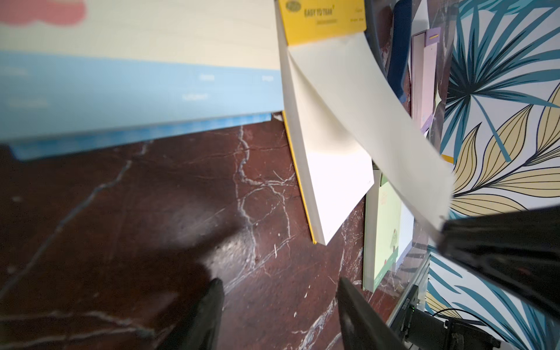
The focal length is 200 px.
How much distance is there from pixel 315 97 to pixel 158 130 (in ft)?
0.285

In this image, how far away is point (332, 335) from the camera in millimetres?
202

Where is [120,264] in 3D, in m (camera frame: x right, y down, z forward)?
(-0.058, 0.031, 0.072)

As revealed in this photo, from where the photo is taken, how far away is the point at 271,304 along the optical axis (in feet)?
0.432

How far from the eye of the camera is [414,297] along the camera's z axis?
1.512ft

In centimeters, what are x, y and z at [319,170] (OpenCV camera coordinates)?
(2.8, -0.2, 13.7)

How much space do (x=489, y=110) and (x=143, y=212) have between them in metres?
0.803

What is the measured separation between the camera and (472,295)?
0.581 meters

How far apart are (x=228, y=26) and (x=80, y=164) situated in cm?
6.7

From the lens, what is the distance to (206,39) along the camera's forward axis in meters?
0.070

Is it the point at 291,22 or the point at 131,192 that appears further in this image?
the point at 291,22

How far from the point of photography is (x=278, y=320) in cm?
13.8

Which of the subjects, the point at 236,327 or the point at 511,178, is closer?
the point at 236,327

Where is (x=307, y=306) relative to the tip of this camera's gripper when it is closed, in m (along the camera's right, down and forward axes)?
(0.024, 0.053, 0.068)

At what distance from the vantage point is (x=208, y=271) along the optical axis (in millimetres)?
97

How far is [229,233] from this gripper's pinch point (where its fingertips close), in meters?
0.035

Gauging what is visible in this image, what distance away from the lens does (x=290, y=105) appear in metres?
0.113

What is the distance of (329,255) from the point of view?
179 millimetres

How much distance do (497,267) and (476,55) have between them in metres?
0.748

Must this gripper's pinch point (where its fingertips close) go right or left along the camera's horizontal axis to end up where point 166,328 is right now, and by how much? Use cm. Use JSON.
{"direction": "left", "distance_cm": 4.9}

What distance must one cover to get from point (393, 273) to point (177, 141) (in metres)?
0.401

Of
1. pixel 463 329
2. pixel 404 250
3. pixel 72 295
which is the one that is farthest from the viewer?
pixel 463 329

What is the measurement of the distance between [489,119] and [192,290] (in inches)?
31.05

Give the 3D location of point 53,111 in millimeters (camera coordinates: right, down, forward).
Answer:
(-55, -14, 47)

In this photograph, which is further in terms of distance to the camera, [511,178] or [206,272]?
[511,178]

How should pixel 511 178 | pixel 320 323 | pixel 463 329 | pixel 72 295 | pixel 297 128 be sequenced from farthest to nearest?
pixel 511 178, pixel 463 329, pixel 320 323, pixel 297 128, pixel 72 295

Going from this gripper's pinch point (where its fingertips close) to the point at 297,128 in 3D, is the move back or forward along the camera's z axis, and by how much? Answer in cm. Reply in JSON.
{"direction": "forward", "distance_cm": 2.4}
